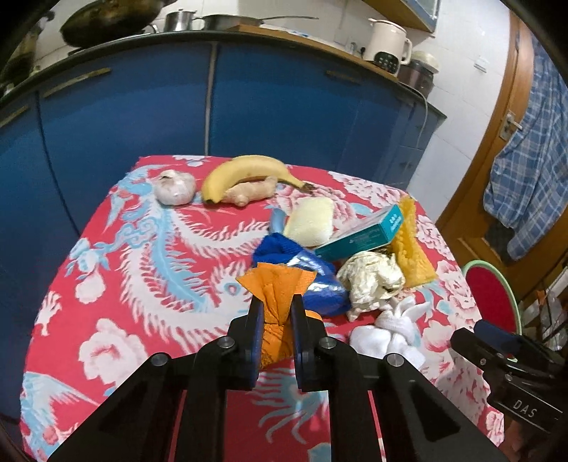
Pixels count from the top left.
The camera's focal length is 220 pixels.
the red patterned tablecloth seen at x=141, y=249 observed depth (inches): 7.9
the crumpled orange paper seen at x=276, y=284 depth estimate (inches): 4.6
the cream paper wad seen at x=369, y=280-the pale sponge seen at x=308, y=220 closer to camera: cream paper wad
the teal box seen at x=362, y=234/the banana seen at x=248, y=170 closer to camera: teal box
